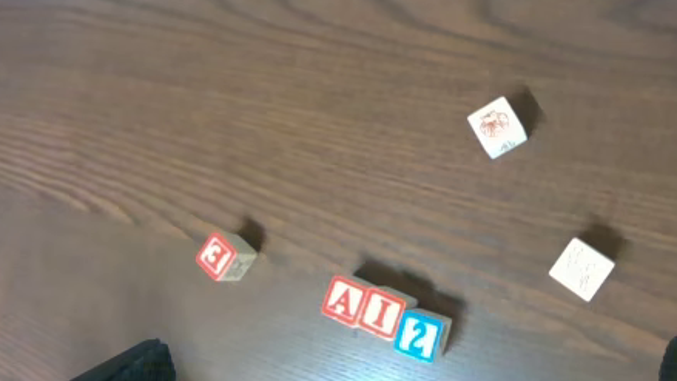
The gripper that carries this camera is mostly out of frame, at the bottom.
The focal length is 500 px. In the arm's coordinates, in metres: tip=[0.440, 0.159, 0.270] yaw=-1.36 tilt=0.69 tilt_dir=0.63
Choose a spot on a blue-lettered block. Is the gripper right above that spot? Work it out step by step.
Blue-lettered block: pixel (423, 332)
Going straight down, the gripper lands at: (536, 316)
Error right in the image ≈ -0.074 m
Error up in the image ≈ -0.011 m
Image right, in the arm's axes = (cos(yaw), sin(yaw)) = (cos(-1.36), sin(-1.36)) = (0.209, -0.978)
Image up, in the arm's axes = (-sin(yaw), cos(yaw)) = (0.978, 0.209)
Move = error right · image right + error up · image up = -0.074 · (0.209, -0.978) + (-0.011) · (0.978, 0.209) = (-0.026, 0.070) m
Target = tip + move = (0.440, 0.159) + (-0.026, 0.070) = (0.414, 0.229) m
Distance to move = √((-0.026)² + 0.070²) = 0.075 m
Lined up (within 0.02 m)? 0.075 ≥ 0.02, so no
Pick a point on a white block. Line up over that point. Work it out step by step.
White block: pixel (580, 270)
Going straight down, the gripper lands at: (536, 316)
Error right in the image ≈ 0.031 m
Error up in the image ≈ 0.030 m
Image right, in the arm's axes = (cos(yaw), sin(yaw)) = (cos(-1.36), sin(-1.36)) = (0.209, -0.978)
Image up, in the arm's axes = (-sin(yaw), cos(yaw)) = (0.978, 0.209)
Move = error right · image right + error up · image up = 0.031 · (0.209, -0.978) + 0.030 · (0.978, 0.209) = (0.036, -0.024) m
Target = tip + move = (0.440, 0.159) + (0.036, -0.024) = (0.476, 0.135) m
Distance to move = √(0.036² + (-0.024)²) = 0.043 m
Lined up to begin with (within 0.02 m)? 0.043 ≥ 0.02, so no
